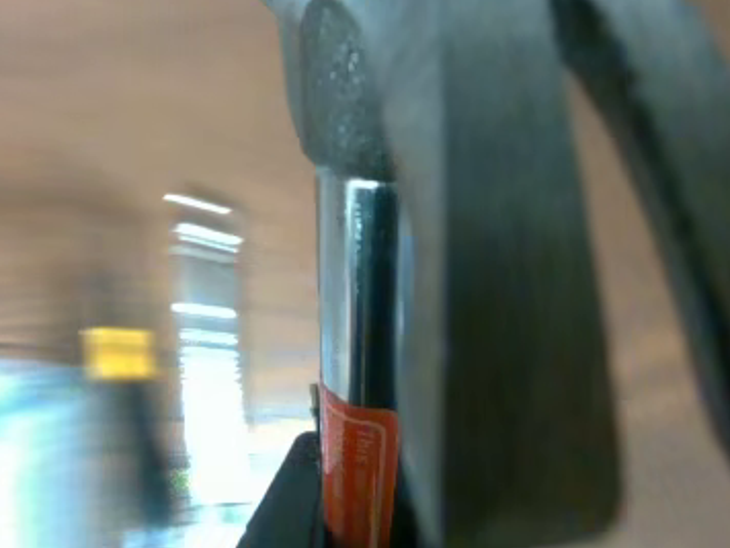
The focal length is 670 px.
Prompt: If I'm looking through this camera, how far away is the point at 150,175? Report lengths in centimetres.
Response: It's 29.7cm away.

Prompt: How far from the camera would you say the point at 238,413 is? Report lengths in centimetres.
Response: It's roughly 29.9cm from the lens.

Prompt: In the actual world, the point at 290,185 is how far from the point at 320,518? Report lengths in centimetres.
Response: approx 22.9cm

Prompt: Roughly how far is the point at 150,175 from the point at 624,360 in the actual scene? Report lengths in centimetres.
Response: Looks like 22.2cm.

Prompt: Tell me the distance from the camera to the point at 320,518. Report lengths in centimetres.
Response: Estimated at 7.5cm.

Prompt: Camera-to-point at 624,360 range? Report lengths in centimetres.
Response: 28.5cm or so.

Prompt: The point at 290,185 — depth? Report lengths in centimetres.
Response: Estimated at 29.3cm.

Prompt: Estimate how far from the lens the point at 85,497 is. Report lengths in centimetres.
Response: Its depth is about 30.6cm.

